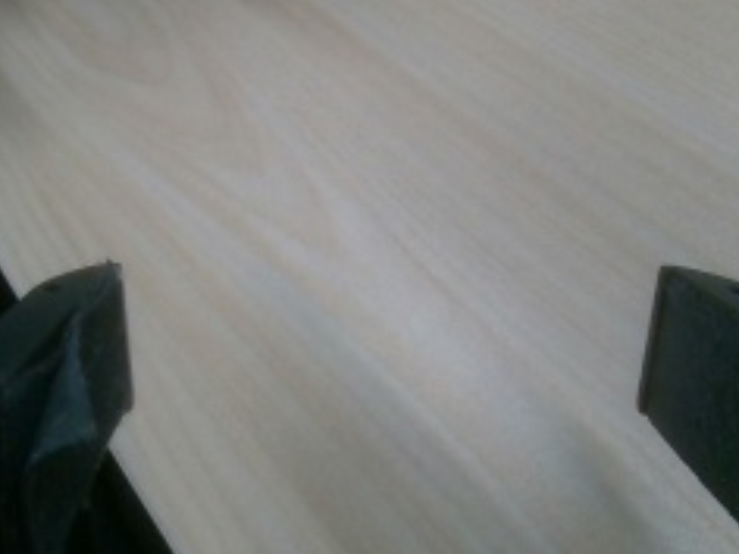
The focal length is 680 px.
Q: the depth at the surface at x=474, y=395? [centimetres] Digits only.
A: 13.4
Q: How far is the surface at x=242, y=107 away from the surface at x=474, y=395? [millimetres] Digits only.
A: 97
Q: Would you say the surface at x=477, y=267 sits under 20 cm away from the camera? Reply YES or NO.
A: YES
